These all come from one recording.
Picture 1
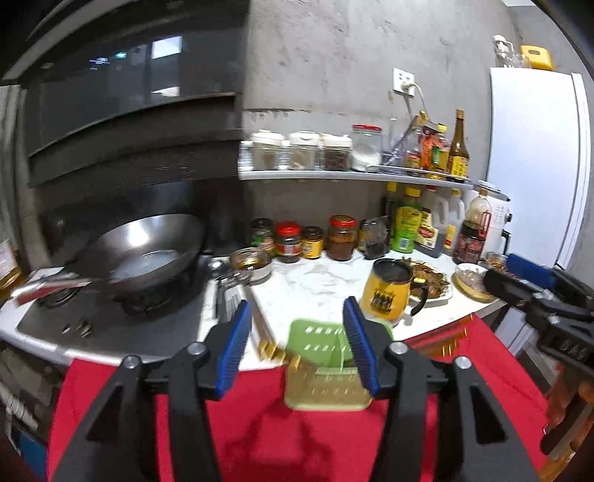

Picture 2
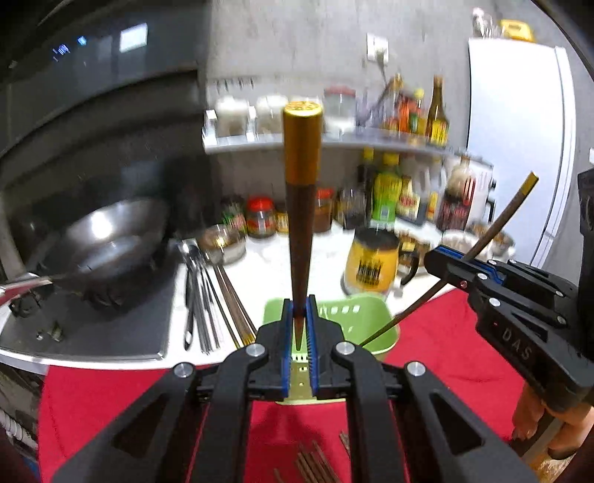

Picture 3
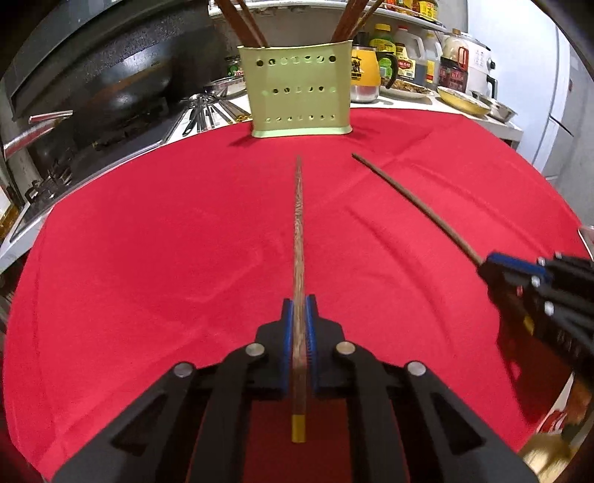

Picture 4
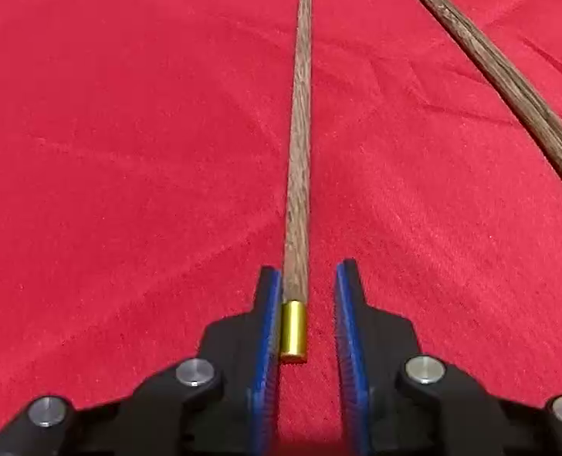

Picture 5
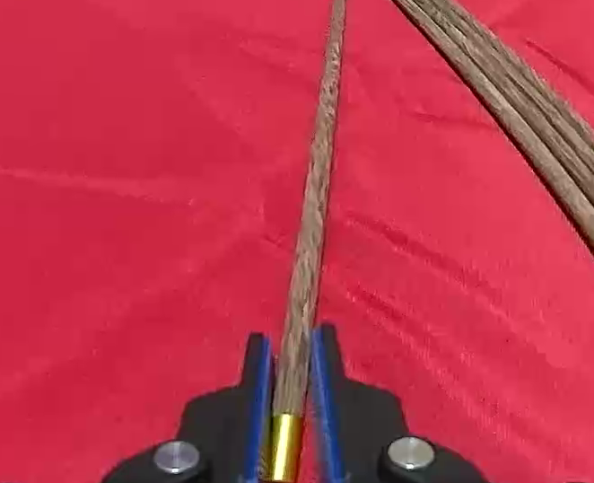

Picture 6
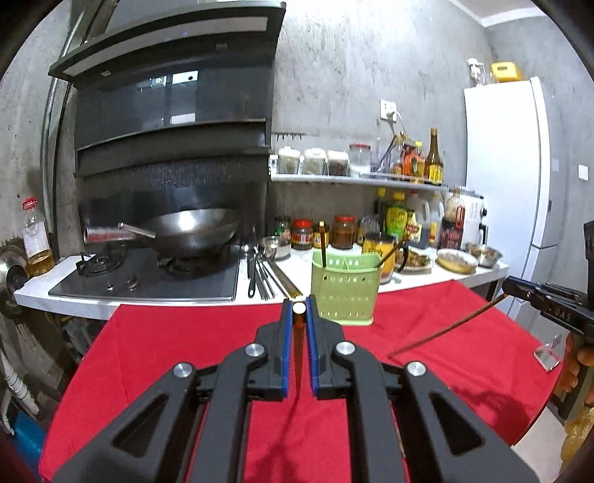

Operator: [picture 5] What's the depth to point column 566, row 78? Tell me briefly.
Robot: Around 19.1 cm.
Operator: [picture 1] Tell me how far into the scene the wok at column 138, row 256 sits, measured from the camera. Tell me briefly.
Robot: Estimated at 53.7 cm.
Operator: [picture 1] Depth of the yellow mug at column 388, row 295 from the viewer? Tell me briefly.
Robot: Around 41.0 cm.
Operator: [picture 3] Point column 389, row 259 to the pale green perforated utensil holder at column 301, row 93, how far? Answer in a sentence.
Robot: I get 22.5 cm.
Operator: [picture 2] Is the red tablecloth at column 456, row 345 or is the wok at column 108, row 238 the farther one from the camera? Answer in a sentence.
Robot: The wok is deeper.
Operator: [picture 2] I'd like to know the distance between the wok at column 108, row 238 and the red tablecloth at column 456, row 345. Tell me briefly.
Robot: Just about 83.6 cm.
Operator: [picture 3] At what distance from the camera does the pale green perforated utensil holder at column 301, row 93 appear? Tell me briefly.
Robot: Maybe 23.5 cm.
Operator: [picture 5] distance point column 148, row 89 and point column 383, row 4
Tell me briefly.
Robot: About 11.3 cm apart.
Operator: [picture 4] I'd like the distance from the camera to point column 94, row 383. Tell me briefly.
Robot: Depth: 12.6 cm.
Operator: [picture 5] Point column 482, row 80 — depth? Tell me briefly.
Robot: Approximately 18.8 cm.
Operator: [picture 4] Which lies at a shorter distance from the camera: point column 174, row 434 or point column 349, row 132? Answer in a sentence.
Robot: The nearer one is point column 174, row 434.
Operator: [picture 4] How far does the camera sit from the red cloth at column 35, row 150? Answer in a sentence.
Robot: I'd estimate 18.3 cm.
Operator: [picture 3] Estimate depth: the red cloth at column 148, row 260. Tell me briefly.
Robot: Around 16.4 cm.
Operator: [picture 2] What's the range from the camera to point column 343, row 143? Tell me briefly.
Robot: 51.2 cm or so.
